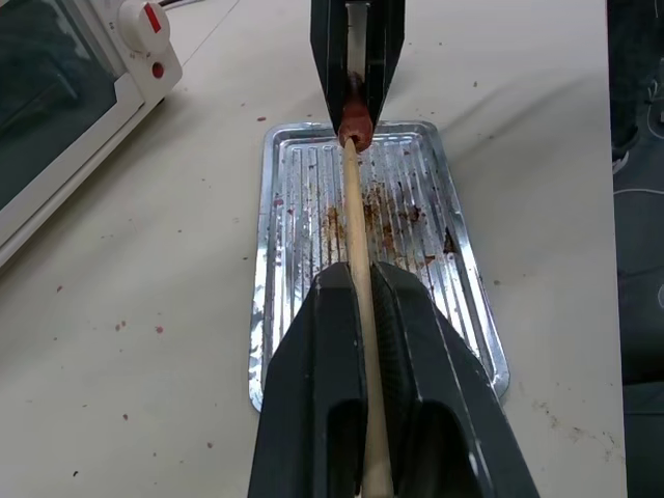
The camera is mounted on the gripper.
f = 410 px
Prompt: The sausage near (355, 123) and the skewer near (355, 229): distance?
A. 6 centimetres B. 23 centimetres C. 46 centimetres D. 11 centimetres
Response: A

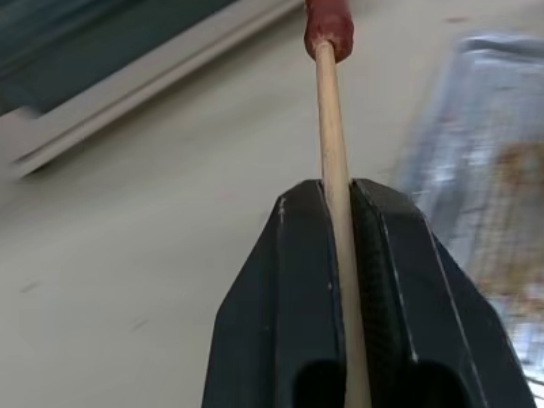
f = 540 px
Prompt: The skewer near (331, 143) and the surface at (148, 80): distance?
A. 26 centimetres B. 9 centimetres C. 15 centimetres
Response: A

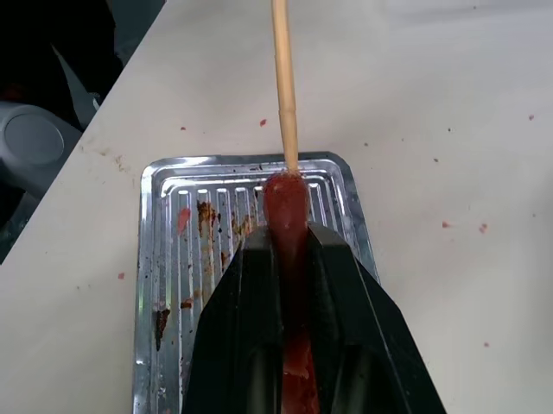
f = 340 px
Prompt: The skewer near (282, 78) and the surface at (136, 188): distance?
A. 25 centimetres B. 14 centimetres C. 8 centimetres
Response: B

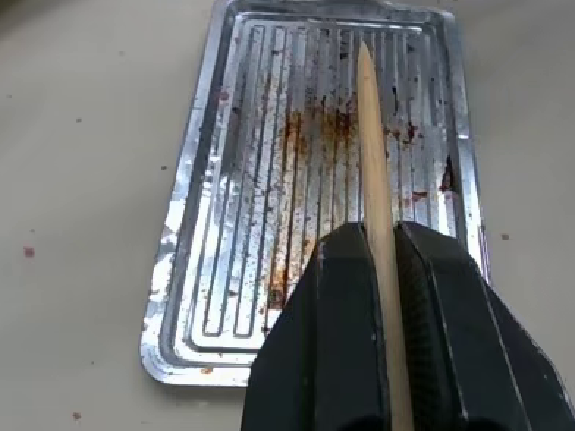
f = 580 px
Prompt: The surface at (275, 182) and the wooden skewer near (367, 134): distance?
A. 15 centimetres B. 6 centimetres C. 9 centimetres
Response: A

